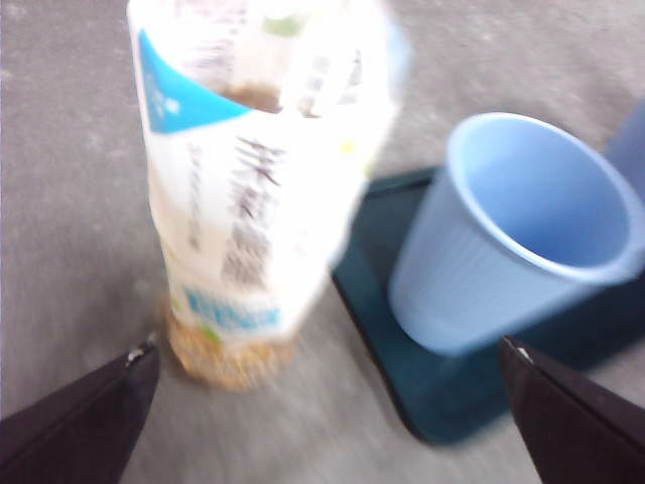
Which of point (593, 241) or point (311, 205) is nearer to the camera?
point (311, 205)

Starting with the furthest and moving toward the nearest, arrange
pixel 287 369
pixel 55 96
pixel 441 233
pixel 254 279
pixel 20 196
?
pixel 55 96
pixel 20 196
pixel 287 369
pixel 441 233
pixel 254 279

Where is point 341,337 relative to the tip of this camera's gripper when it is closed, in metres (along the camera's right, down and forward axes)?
(0.005, 0.023, 0.129)

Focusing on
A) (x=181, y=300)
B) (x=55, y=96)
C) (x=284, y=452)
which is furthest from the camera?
(x=55, y=96)

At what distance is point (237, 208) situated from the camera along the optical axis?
11.1cm

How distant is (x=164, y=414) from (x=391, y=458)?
4.29 inches

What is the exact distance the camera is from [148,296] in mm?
240

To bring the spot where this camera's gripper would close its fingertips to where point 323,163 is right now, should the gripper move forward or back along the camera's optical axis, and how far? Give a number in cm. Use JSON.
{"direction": "back", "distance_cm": 2.0}

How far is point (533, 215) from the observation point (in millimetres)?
233

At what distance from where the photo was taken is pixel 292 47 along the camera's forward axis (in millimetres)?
101

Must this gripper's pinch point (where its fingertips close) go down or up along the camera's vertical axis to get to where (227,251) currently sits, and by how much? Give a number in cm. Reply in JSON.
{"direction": "up", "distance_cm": 2.7}

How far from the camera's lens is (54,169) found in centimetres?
27.0

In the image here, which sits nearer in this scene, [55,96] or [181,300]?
[181,300]

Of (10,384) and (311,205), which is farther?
(10,384)

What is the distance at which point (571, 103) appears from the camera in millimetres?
440

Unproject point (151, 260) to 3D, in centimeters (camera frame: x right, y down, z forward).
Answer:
(-9.8, 1.0, 25.2)

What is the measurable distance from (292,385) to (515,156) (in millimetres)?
158

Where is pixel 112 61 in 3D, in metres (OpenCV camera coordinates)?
(-0.157, -0.131, 0.332)

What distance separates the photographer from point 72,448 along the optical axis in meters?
0.087

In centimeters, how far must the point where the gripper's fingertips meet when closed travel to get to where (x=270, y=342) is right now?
7.1

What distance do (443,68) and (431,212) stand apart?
10.98 inches

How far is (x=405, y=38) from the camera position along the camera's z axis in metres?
0.440

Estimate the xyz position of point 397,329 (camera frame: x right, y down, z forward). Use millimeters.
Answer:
(38, 49, 257)

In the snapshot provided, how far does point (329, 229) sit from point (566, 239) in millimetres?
140

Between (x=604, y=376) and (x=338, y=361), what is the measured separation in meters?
0.164

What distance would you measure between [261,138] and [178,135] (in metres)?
0.019

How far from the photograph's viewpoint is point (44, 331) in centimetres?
21.9
